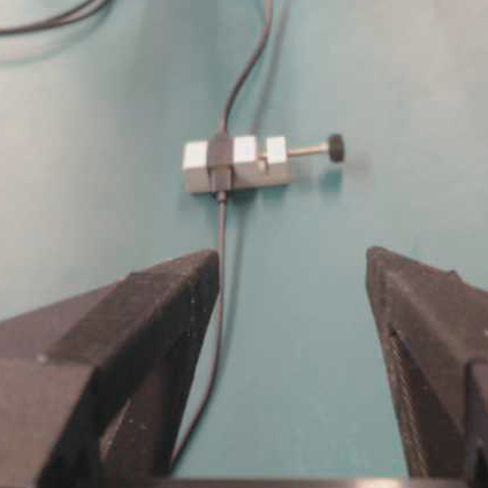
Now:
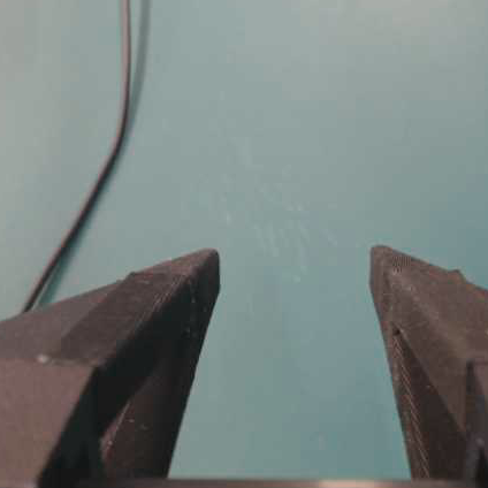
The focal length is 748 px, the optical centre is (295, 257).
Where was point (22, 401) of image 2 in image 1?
on the gripper
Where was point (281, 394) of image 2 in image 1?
out of view
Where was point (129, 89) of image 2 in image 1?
[223, 351]
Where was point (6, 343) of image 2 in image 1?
on the gripper
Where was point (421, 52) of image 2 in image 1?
hidden
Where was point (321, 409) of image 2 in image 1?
out of view
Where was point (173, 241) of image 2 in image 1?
out of view
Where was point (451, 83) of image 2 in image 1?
out of view
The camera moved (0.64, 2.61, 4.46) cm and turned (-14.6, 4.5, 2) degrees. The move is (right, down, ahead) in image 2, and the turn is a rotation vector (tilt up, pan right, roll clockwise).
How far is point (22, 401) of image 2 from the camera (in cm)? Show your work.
Same point in image 1: it moves with the camera, so can't triangulate
Estimated depth ≈ 7.5 cm
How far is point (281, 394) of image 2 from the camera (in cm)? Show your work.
Same point in image 1: out of view, so can't triangulate
Estimated depth ≈ 24.5 cm
